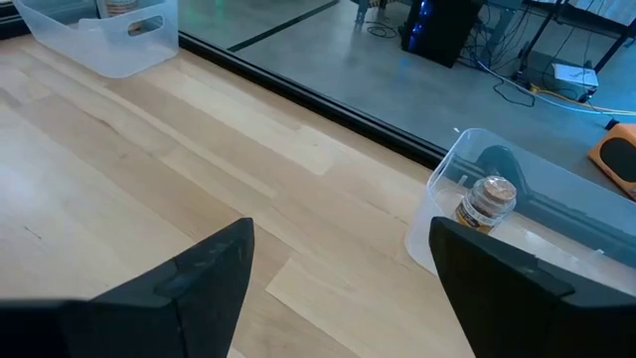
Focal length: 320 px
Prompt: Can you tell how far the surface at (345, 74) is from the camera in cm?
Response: About 233.7cm.

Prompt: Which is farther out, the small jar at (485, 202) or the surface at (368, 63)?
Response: The surface at (368, 63) is farther.

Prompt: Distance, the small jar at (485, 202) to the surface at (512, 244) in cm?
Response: The distance is about 7.6cm.

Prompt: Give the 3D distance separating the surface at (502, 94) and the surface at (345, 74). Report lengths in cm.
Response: About 124.8cm apart.

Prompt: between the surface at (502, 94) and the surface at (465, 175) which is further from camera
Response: Probably the surface at (502, 94).

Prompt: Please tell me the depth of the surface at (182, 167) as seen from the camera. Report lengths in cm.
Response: Somewhere near 34.5cm.

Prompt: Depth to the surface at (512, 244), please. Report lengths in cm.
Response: 33.7cm, roughly.

